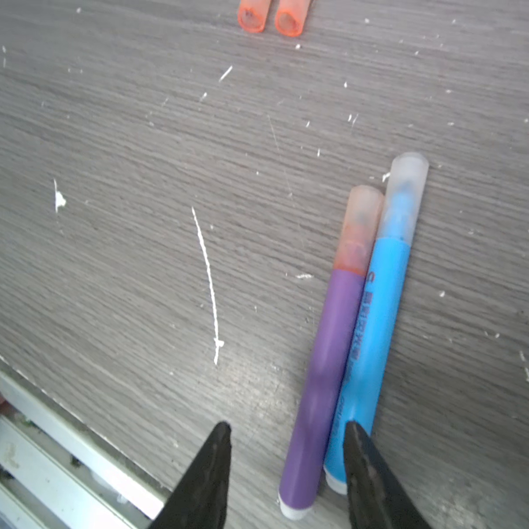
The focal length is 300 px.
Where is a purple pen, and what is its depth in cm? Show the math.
Location: (315, 415)
Opposite edges: (313, 348), (347, 357)
Size in the image = sqrt((347 - 313)^2 + (357 - 348)^2) = 35 px
Actual size ≈ 1.4 cm
Depth = focal length * actual size / size in the image = 300 * 1.4 / 35 = 12.0 cm
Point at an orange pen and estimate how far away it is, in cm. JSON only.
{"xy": [286, 26], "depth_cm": 15.6}
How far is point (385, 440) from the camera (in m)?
0.084
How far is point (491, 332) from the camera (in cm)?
11.9
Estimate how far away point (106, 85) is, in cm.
18.8
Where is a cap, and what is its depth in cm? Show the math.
Location: (409, 168)
Opposite edges: (394, 238), (413, 152)
Size in the image = sqrt((413 - 394)^2 + (238 - 152)^2) = 88 px
Actual size ≈ 3.6 cm
Depth = focal length * actual size / size in the image = 300 * 3.6 / 88 = 12.3 cm
